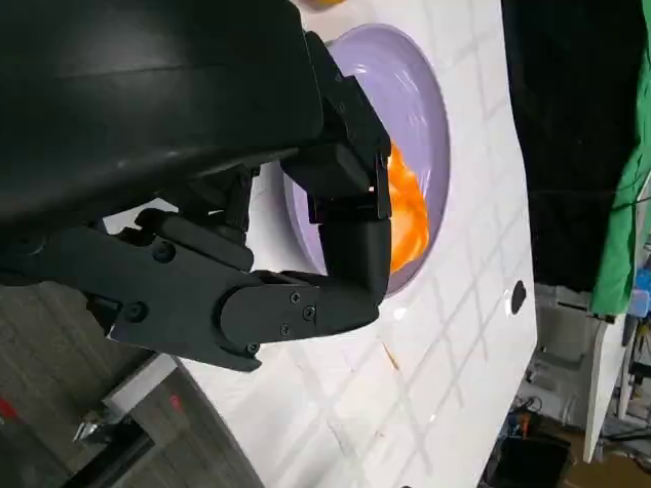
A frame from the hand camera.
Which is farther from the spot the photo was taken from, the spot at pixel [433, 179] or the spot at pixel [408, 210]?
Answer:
The spot at pixel [433, 179]
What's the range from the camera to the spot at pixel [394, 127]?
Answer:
0.342 m
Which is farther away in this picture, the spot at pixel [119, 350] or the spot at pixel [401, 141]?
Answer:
The spot at pixel [119, 350]
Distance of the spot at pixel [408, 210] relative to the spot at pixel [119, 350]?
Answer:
0.796 m
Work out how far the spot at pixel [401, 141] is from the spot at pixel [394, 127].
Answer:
0.016 m
